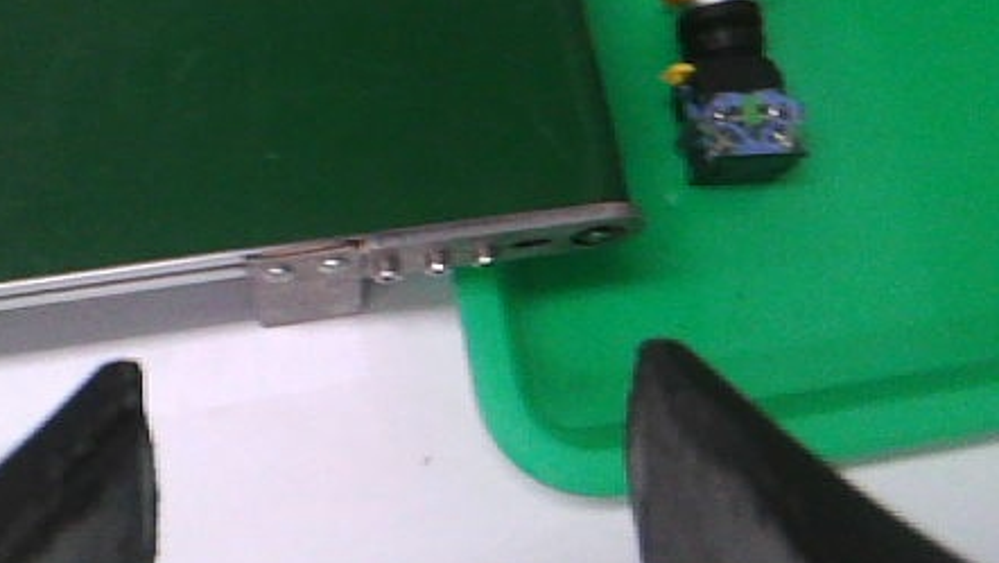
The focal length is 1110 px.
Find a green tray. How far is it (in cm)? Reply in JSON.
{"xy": [934, 319], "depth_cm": 36.9}
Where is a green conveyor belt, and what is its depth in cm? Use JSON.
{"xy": [98, 55], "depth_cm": 32.5}
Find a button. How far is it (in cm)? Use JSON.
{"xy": [731, 68], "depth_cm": 37.2}
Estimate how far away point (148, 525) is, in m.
0.095
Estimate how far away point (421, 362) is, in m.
0.358
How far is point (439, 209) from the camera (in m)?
0.309
